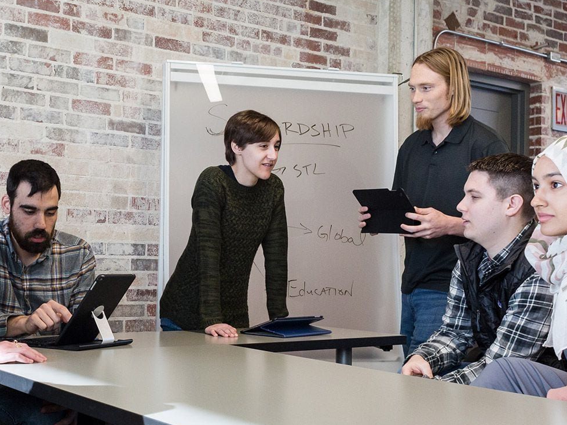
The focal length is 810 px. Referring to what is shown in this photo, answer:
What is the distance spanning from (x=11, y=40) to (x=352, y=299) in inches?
81.3

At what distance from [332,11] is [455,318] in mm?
2576

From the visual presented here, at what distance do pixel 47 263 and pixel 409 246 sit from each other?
4.47 ft

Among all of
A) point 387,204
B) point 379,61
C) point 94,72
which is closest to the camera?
point 387,204

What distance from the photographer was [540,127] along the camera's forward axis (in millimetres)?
5546

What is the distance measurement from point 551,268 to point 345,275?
2.00 m

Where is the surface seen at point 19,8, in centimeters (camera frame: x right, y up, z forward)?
(-117, 91, 349)

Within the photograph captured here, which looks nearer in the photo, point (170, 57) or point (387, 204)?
point (387, 204)

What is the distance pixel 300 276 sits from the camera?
13.1ft

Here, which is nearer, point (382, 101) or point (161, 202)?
point (161, 202)

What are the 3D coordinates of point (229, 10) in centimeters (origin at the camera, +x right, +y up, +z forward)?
(-29, 106, 425)

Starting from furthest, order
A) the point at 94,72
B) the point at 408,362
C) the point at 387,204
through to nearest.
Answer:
the point at 94,72, the point at 387,204, the point at 408,362

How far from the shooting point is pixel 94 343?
88.4 inches

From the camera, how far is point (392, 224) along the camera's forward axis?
10.2 feet

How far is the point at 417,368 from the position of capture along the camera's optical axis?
225 centimetres

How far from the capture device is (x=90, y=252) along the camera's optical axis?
9.59 ft

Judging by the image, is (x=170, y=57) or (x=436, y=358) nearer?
(x=436, y=358)

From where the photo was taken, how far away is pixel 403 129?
182 inches

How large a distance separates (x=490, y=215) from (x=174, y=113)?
5.62ft

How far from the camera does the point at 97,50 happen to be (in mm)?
3756

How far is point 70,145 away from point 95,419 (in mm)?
1685

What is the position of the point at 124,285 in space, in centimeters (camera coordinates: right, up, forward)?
(-45, -21, 229)

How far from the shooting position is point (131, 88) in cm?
388
